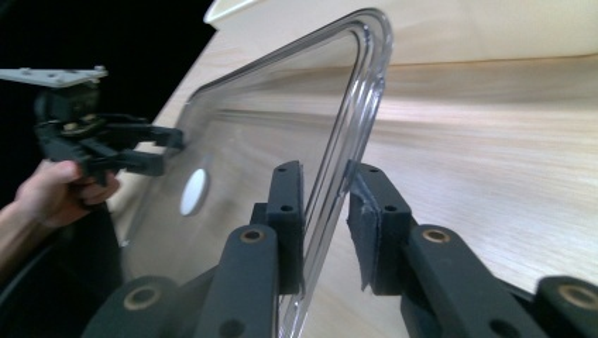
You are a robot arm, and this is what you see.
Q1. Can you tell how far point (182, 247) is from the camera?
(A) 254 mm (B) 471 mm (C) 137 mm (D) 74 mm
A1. (A)

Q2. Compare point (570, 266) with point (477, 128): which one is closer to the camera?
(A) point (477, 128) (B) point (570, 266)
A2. (B)

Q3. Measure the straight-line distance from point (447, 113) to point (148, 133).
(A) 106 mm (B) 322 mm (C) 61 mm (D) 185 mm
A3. (B)

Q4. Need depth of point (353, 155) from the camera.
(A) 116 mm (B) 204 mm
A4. (A)

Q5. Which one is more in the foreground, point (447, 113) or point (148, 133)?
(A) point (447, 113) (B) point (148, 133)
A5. (A)

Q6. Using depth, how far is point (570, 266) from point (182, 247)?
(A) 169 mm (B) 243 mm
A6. (B)

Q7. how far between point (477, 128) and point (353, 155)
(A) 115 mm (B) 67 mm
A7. (B)

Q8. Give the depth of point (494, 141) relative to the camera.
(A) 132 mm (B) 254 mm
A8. (A)

